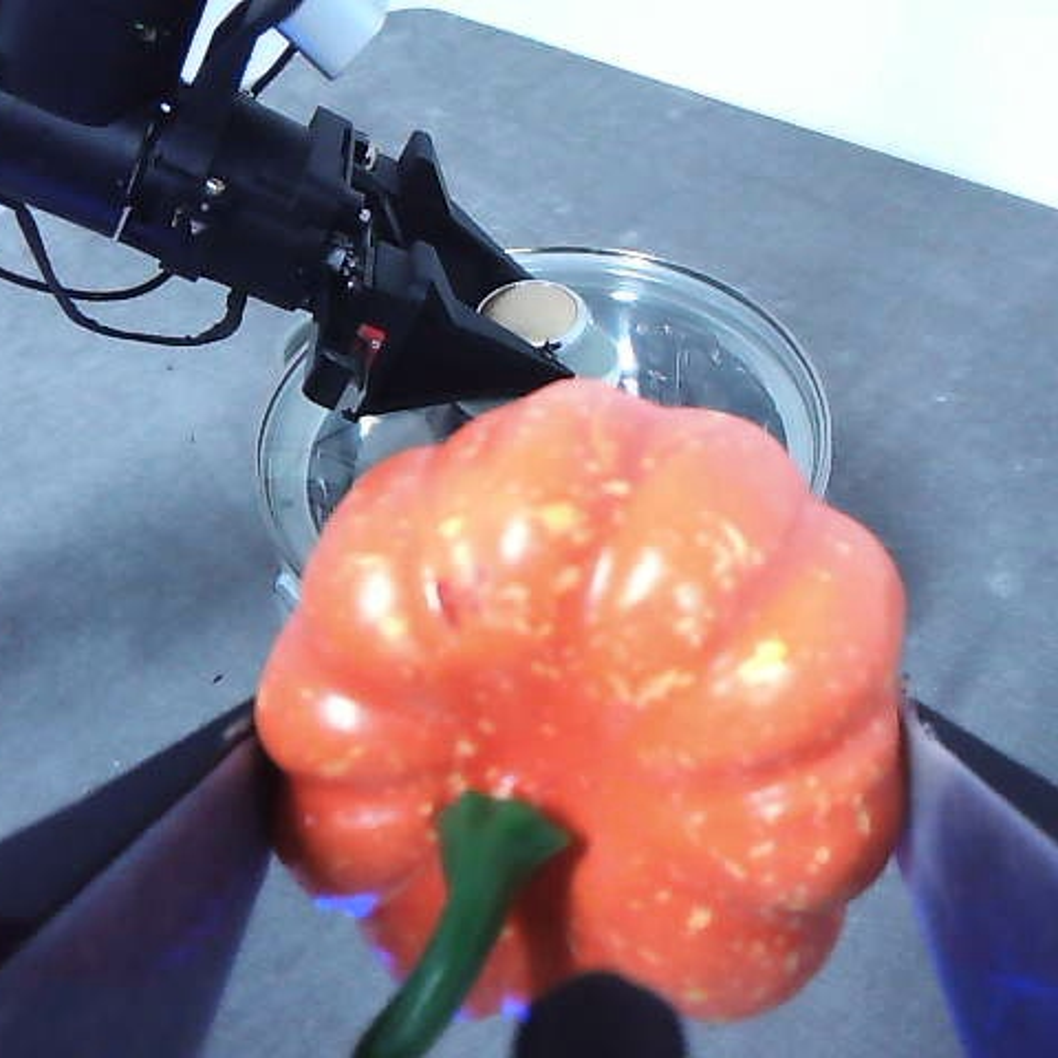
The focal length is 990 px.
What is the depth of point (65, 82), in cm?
29.2
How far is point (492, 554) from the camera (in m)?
0.10
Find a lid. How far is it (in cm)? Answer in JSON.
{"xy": [732, 364], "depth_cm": 46.9}
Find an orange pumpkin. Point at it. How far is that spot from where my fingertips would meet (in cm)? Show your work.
Where the fingertips would meet: pixel (583, 717), depth ≈ 13.4 cm
Orange pumpkin: pixel (589, 664), depth ≈ 9.7 cm
Ahead = object depth - fingertip depth = 9.7 - 13.4 = -3.7 cm
Right of the fingertips ≈ 0.1 cm
Down from the fingertips ≈ -1.2 cm
Total distance = sqrt(ahead^2 + right^2 + down^2) = sqrt((-3.7)^2 + 0.1^2 + (-1.2)^2) = 3.9 cm
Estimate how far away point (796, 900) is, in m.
0.08
